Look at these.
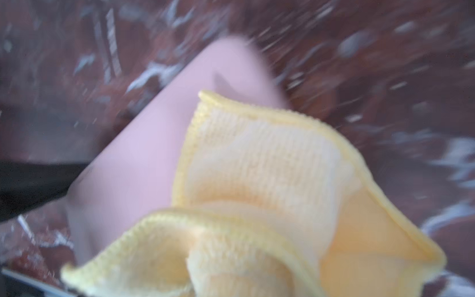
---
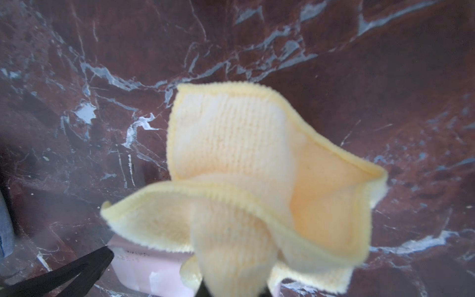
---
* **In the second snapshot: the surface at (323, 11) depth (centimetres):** 8.9
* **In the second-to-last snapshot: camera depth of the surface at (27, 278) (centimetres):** 28.1
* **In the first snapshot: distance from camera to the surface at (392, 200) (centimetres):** 11.0
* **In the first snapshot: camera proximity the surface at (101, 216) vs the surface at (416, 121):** surface at (416, 121)
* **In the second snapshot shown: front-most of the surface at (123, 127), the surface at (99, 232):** surface at (123, 127)
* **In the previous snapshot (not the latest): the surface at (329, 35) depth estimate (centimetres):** 9.2
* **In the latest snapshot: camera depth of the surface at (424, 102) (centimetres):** 9.7
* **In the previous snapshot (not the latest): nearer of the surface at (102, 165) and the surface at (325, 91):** surface at (325, 91)
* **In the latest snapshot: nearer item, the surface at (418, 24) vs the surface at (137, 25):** surface at (418, 24)
